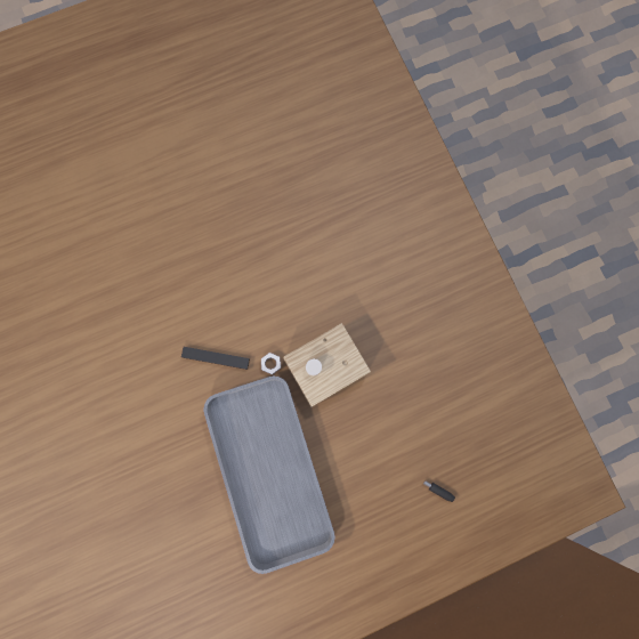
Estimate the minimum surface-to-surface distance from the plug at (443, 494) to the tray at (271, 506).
13.7 centimeters.
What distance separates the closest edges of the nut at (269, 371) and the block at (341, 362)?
0.6 centimeters.
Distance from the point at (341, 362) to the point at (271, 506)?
21.8 centimeters.
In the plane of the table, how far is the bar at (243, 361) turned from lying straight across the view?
10°.
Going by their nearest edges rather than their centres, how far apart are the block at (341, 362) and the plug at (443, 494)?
16.6 centimeters.
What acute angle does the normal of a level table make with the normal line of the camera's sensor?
9°.
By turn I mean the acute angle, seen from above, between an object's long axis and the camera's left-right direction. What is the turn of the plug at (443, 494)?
30°.
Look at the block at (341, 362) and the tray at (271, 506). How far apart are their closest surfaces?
1.4 centimeters.
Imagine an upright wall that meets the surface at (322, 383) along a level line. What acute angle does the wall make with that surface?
90°.
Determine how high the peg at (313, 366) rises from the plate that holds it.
2.1 centimeters.
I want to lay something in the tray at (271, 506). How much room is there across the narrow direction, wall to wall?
10.9 centimeters.
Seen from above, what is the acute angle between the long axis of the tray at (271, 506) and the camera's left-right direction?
72°.
